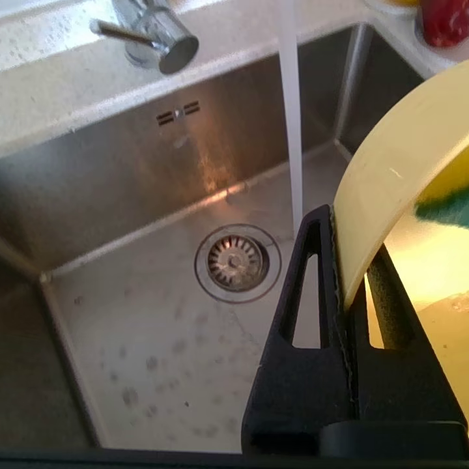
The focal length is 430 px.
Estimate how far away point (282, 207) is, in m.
0.65
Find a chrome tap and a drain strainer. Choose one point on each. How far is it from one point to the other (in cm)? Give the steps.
Chrome tap: at (162, 43), depth ≈ 38.6 cm
Drain strainer: at (237, 255), depth ≈ 60.9 cm
Difference across the image ≈ 20.6 cm
Depth difference = 60.9 - 38.6 = 22.3 cm
Straight-line distance = sqrt(difference across the image^2 + depth difference^2) = sqrt(20.6^2 + 22.3^2) = 30.4 cm
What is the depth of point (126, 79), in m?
0.44
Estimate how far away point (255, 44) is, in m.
0.49
